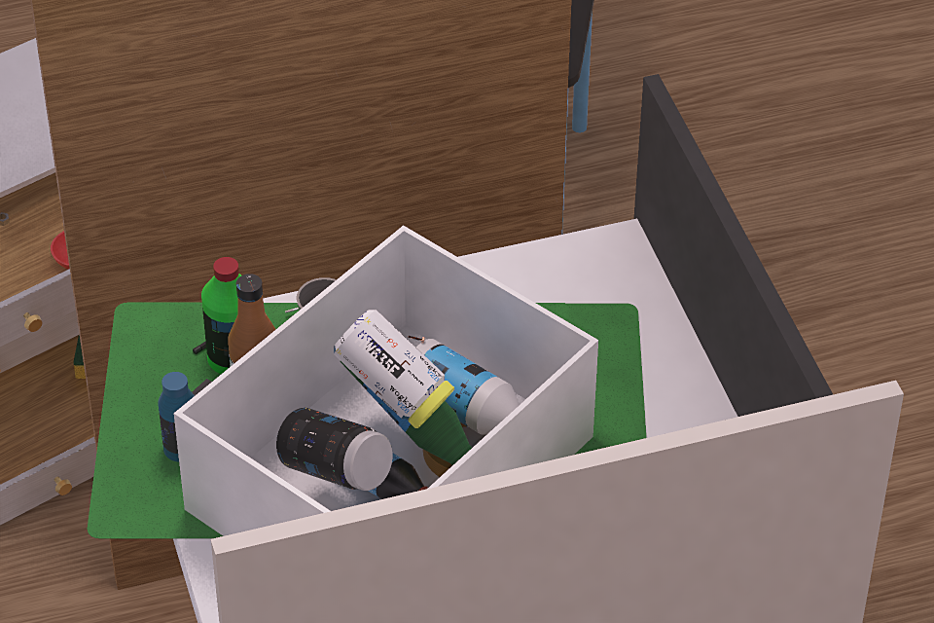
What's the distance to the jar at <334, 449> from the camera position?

3.00 m.

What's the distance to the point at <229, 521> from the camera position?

3.07 m.

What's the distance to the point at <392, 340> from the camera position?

3.05 m.

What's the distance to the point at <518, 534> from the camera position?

2.70 m.

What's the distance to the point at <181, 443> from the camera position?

3.04 m.

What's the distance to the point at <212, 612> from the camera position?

3.02 m.

